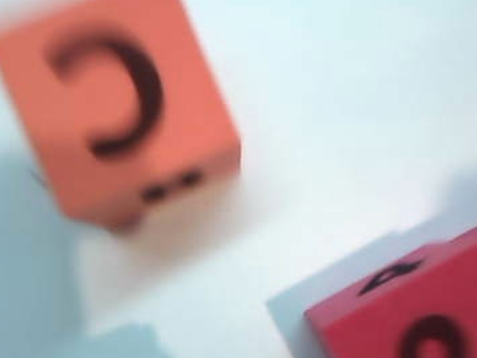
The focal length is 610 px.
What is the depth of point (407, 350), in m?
0.155
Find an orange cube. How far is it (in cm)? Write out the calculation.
Location: (108, 80)
Opposite edges: (29, 135), (204, 61)
Apparent size = sqrt((204 - 29)^2 + (135 - 61)^2) = 190 px
Real size: about 4.5 cm
Distance = focal length * real size / apparent size = 610 * 4.5 / 190 = 14.4 cm
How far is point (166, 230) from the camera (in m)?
0.199
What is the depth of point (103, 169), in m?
0.147
